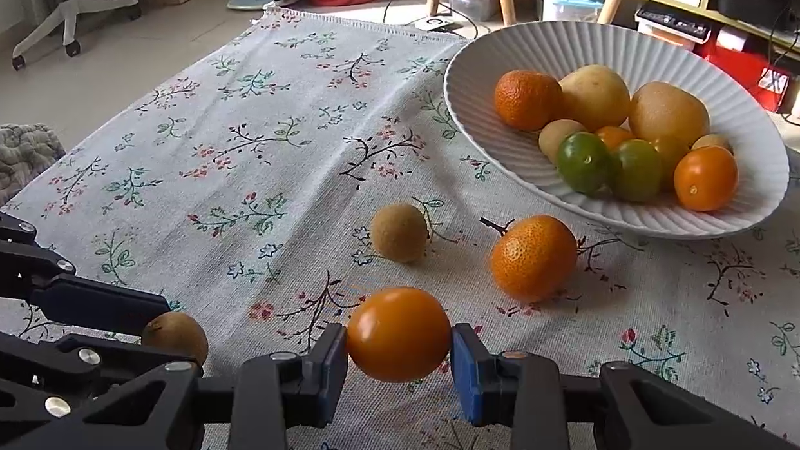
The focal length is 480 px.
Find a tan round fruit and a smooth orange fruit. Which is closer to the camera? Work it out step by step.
Tan round fruit: pixel (665, 110), depth ≈ 22.6 cm
Smooth orange fruit: pixel (532, 262), depth ≈ 18.0 cm
Comparison: 18.0 < 22.6
Answer: smooth orange fruit
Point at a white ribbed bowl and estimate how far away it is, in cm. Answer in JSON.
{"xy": [557, 49], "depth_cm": 30.5}
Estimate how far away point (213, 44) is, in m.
1.20
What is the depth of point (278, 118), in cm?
30.2
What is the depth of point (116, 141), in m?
0.29
